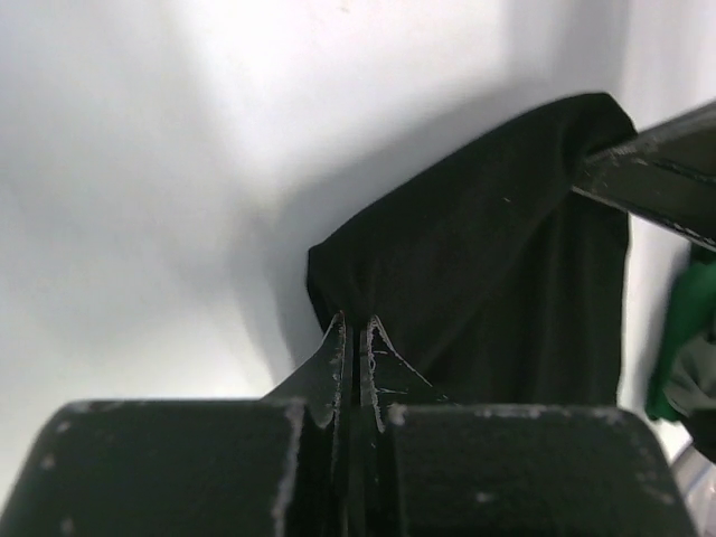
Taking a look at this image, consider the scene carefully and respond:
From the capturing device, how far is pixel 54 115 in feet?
0.382

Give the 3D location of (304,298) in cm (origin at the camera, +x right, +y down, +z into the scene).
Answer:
(-2.3, 1.0, 17.6)

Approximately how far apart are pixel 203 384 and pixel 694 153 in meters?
0.218

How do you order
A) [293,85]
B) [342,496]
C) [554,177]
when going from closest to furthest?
1. [342,496]
2. [293,85]
3. [554,177]

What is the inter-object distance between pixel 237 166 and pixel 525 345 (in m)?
0.175

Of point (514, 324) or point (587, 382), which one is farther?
point (587, 382)

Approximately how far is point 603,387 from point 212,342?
9.83 inches

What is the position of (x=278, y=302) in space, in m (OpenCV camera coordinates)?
(-0.032, 0.012, 0.169)

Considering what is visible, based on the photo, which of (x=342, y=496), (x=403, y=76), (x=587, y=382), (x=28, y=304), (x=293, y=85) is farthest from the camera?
(x=587, y=382)

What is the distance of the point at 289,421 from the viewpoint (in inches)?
1.42

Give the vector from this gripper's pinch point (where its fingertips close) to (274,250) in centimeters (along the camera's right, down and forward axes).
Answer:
(-3.1, -2.6, 1.4)

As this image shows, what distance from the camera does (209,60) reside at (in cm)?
13.4

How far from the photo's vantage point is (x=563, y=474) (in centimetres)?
3.1

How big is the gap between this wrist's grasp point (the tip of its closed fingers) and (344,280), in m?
0.018

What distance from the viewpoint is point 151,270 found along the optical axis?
140mm

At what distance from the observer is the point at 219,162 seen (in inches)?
5.67

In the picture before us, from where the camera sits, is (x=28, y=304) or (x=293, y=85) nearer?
(x=28, y=304)

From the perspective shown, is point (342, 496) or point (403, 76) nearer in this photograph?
point (342, 496)

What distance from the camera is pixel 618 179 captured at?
19.7 centimetres

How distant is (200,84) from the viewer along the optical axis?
135 millimetres

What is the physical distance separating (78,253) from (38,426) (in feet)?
0.183

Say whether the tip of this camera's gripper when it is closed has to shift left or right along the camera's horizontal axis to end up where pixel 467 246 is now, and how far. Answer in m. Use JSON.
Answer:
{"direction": "right", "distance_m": 0.048}

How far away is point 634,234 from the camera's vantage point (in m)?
0.323

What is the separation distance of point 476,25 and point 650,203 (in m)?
0.111

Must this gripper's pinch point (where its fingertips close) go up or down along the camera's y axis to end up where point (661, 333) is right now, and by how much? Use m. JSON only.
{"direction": "down", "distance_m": 0.040}

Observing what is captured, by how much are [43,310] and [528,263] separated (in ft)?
0.685

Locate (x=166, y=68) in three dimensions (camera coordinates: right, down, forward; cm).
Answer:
(-5.8, -6.0, 12.8)
